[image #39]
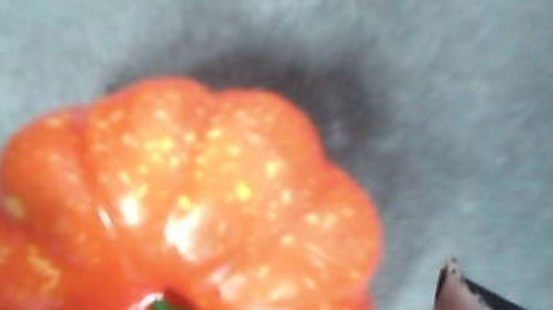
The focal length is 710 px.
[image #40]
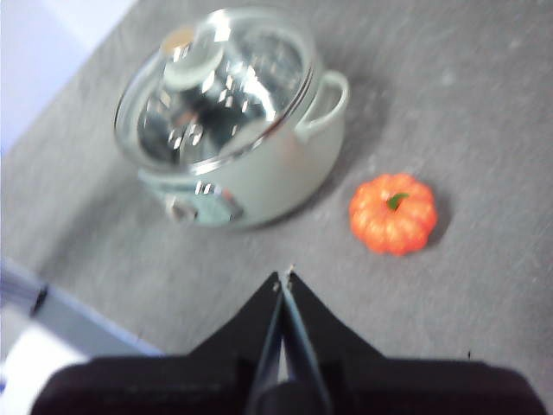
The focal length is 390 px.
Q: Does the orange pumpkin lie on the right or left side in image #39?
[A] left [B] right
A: A
